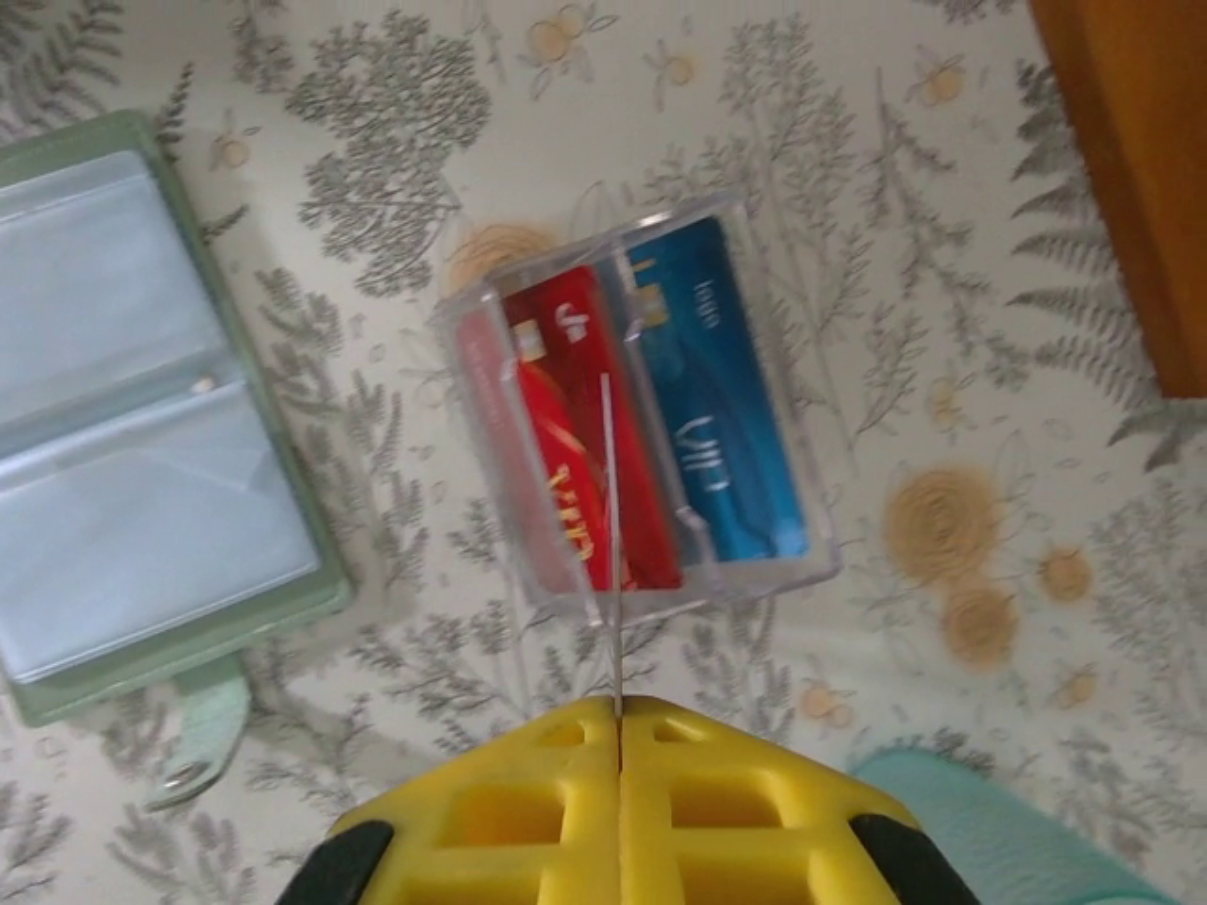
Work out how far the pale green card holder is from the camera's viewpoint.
22 centimeters.
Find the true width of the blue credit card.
3 centimeters.
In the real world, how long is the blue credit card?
9 centimeters.
